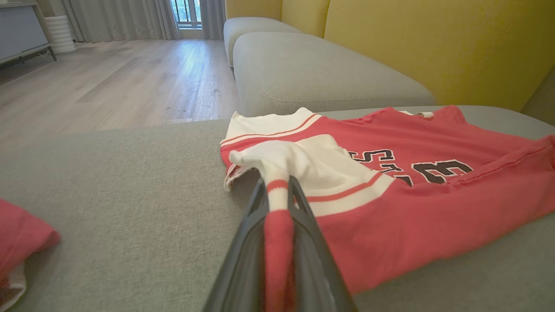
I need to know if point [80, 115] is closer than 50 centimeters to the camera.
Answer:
No
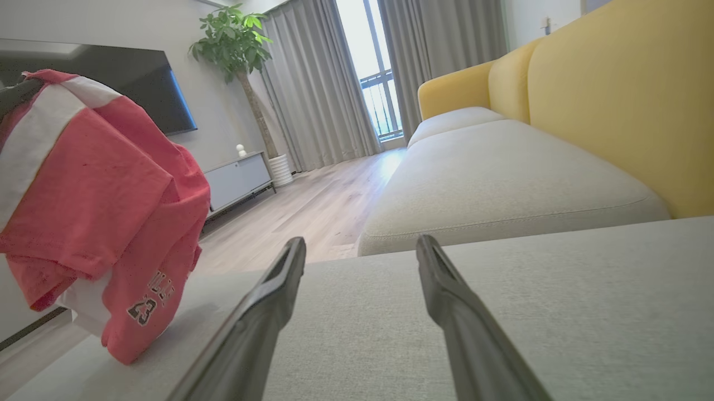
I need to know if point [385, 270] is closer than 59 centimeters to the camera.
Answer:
Yes
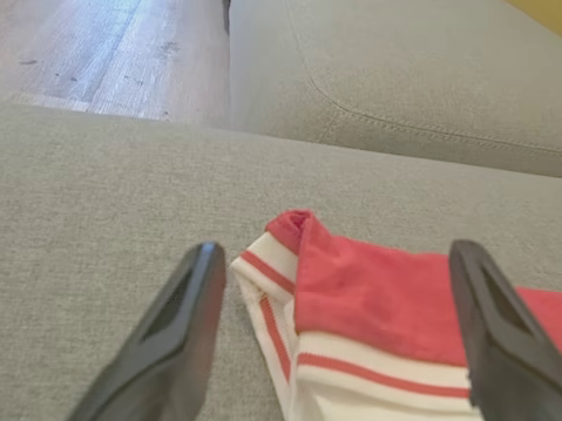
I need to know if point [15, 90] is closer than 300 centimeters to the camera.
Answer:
Yes
